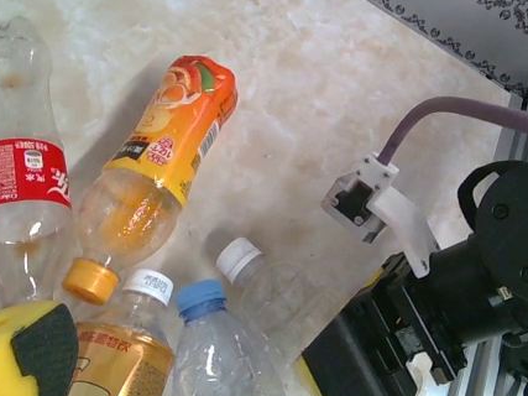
Input: To keep a napkin apart from the orange-labelled bottle located at column 129, row 210, which side of the photo, left or right, should it be placed on?
Output: right
Input: If this photo were rotated a quarter turn counterclockwise, would the white cap located at column 239, row 253 end up above or below the orange-labelled bottle located at column 129, row 210?
Output: above
